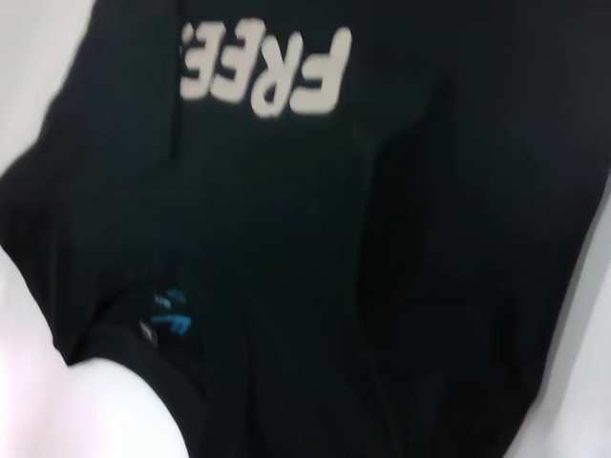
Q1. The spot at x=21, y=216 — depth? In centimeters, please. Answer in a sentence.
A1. In this image, the depth of the spot at x=21, y=216 is roughly 51.9 centimeters.

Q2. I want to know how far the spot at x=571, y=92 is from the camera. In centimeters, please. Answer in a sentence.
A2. The spot at x=571, y=92 appears at a camera distance of 24.3 centimeters.

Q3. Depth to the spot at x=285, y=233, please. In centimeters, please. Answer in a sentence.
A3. The image puts the spot at x=285, y=233 at a depth of 32.6 centimeters.

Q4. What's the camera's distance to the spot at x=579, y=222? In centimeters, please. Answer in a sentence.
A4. The distance between the lens and the spot at x=579, y=222 is 22.9 centimeters.

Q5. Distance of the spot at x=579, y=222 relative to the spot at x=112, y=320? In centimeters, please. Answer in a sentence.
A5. Between the spot at x=112, y=320 and the spot at x=579, y=222, the distance is 30.8 centimeters.

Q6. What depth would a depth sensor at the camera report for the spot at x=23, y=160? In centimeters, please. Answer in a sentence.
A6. The image puts the spot at x=23, y=160 at a depth of 53.9 centimeters.

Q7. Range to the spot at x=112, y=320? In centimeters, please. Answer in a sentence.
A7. From the viewpoint of this photo, the spot at x=112, y=320 is 40.5 centimeters away.

